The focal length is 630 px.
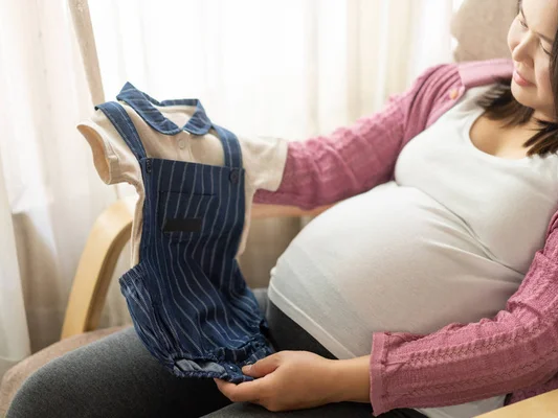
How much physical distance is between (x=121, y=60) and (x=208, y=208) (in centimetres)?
36

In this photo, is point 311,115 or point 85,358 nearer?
point 85,358

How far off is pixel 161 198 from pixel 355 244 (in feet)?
0.94

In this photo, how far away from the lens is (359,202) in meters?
0.98

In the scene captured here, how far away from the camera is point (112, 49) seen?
111 cm

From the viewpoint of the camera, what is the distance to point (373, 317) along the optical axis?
0.87 meters

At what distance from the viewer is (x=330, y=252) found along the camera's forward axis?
929mm

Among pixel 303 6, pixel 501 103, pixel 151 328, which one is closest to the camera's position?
pixel 151 328

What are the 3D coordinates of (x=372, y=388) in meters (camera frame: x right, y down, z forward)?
(0.12, 0.23, 0.81)

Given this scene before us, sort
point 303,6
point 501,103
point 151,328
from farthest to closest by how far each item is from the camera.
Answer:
point 303,6
point 501,103
point 151,328

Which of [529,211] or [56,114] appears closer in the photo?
[529,211]

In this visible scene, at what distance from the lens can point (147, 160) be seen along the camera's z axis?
85 cm

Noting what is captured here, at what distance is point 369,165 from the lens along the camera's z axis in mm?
1087

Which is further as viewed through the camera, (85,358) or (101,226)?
(101,226)

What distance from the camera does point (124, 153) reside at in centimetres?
81

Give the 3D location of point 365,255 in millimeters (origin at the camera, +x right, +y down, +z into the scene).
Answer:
(125, 67, 898)

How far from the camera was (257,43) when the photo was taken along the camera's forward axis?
3.97 feet

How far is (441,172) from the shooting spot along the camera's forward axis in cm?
97

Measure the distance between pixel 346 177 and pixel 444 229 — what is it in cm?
22

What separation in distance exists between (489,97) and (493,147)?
0.11 meters

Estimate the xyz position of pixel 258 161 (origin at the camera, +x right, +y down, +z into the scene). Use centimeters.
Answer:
(-3, -8, 98)

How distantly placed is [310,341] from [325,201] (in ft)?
0.87

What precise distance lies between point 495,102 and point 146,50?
61 cm
